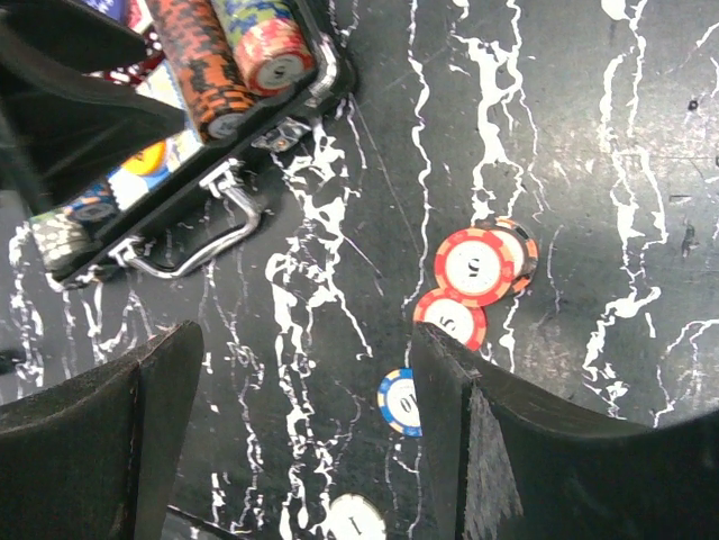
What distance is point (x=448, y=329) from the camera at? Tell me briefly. From the lens, point (x=448, y=329) is about 26.6 cm away.
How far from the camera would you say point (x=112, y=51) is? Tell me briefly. The camera is separated from point (x=112, y=51) by 23.7 cm.
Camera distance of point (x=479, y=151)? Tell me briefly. Along the camera's viewing axis, point (x=479, y=151) is 25.3 cm out.
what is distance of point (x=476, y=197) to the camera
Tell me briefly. Point (x=476, y=197) is at a depth of 25.6 cm.
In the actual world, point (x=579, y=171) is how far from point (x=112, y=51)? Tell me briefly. The straight-line distance between point (x=579, y=171) and point (x=112, y=51) is 23.5 cm.
